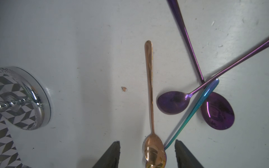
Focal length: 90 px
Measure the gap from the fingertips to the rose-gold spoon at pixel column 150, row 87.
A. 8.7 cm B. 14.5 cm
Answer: A
